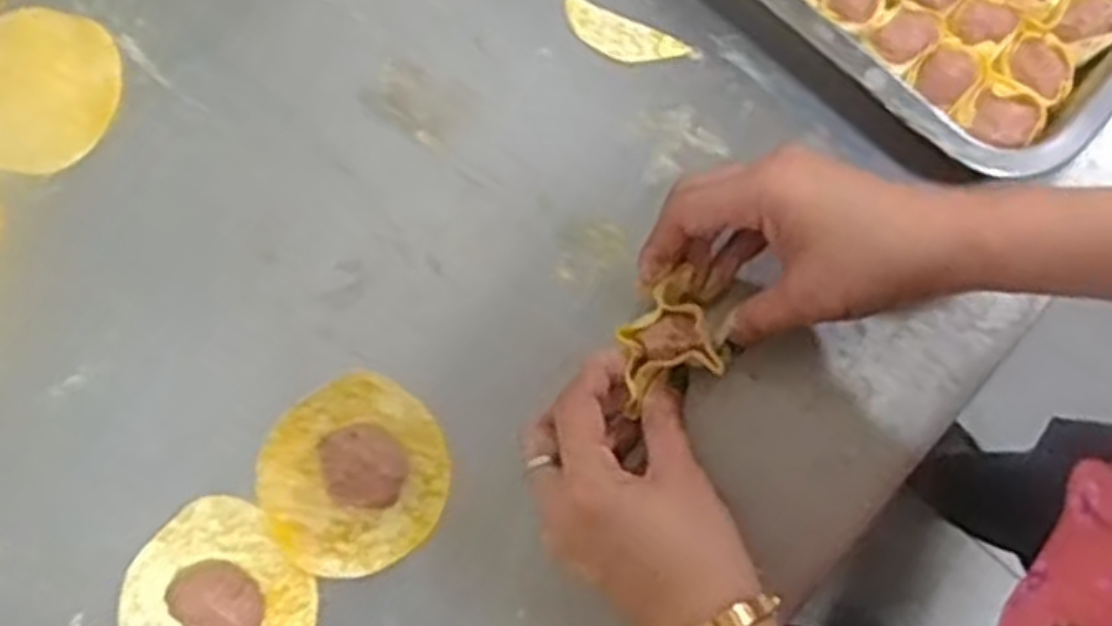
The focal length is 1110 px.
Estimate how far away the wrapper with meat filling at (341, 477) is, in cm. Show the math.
Edges: (353, 373), (353, 580)
Actual size ≈ 9.0 cm
Size in pixels = 580 − 373 = 207 px
Distance from the camera = focal length × actual size ÷ size in pixels = 1110 × 9.0 ÷ 207 = 48.3 cm
